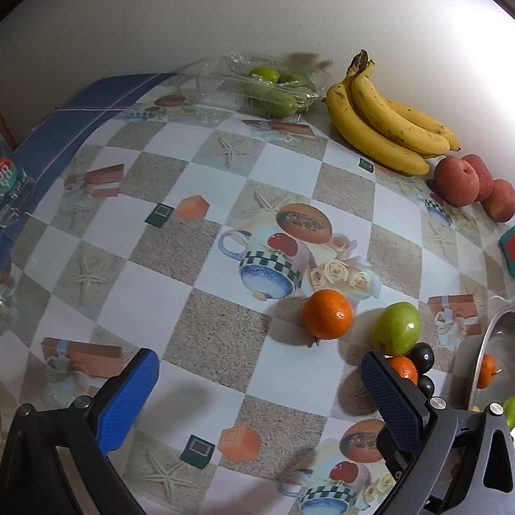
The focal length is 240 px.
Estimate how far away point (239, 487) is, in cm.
13.3
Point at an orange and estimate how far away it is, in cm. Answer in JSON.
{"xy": [327, 313], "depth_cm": 15.9}
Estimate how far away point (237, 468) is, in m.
0.14
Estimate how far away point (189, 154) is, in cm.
23.7
